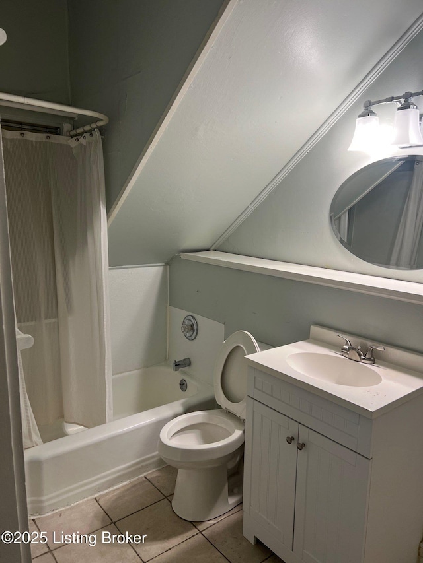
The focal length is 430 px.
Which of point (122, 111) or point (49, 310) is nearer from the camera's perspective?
point (122, 111)

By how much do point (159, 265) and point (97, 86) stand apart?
3.84 feet

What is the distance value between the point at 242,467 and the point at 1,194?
6.73 feet

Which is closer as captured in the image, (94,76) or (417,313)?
(417,313)

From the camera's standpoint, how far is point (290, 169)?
2311 mm

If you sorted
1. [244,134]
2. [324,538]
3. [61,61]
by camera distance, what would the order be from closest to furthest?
[324,538], [244,134], [61,61]

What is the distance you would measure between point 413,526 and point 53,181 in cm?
225

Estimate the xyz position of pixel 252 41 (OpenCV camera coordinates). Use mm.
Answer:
(149, -868, 1555)

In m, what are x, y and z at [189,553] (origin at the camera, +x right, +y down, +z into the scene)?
(-0.09, 1.14, 1.80)

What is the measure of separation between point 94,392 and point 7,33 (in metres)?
1.95

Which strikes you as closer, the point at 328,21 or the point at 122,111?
the point at 328,21

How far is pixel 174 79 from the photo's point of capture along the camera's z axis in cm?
170

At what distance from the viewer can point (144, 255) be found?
2.75 m

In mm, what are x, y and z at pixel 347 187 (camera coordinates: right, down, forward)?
(649, -449, 2061)

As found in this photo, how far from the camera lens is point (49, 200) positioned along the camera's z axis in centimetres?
231

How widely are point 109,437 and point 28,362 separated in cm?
64

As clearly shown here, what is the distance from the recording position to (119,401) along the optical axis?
288cm

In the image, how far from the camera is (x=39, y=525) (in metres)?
1.94

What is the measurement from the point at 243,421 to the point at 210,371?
0.64 m

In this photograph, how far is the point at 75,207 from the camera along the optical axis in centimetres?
231

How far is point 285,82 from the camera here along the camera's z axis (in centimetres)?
180

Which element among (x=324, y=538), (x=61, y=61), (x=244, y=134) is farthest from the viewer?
(x=61, y=61)

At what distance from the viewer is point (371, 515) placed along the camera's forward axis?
141 centimetres
